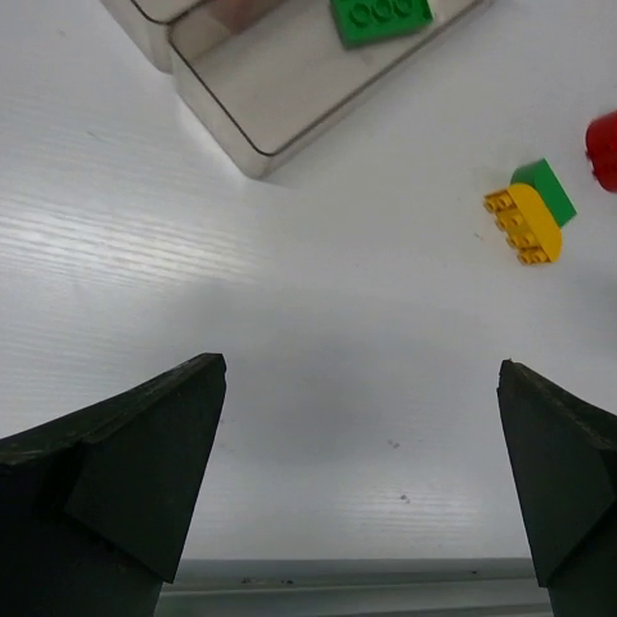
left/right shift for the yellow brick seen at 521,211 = right by 10.2 cm
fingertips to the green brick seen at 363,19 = 26.5 cm
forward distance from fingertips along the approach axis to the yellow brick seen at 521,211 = 19.2 cm
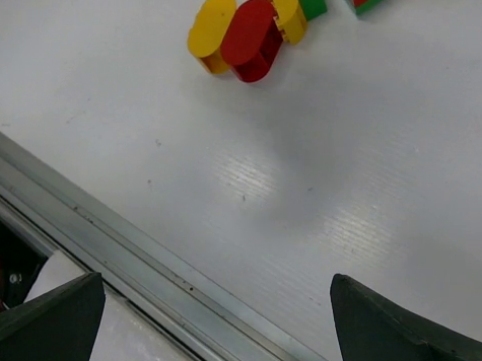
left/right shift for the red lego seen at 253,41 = right by 2.3 cm
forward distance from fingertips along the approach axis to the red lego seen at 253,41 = 26.0 cm
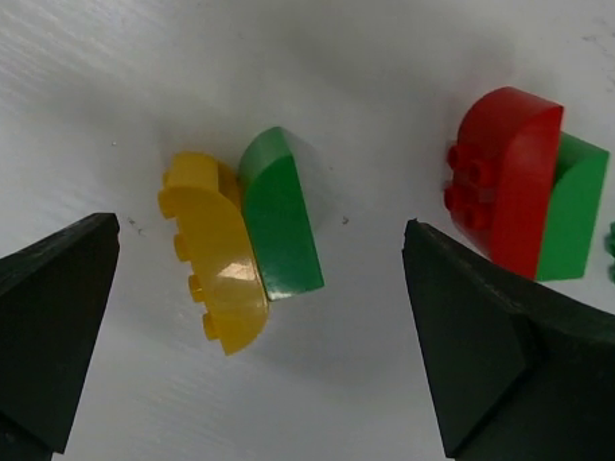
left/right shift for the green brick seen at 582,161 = right by 10.5 cm
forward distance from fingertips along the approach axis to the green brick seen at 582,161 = 3.1 cm
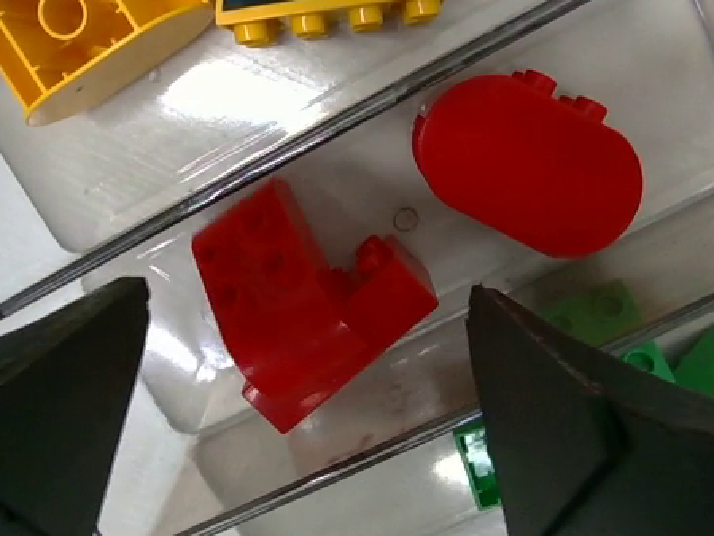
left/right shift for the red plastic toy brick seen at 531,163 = right by 6.0 cm
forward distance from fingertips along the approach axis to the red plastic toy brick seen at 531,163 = 3.8 cm
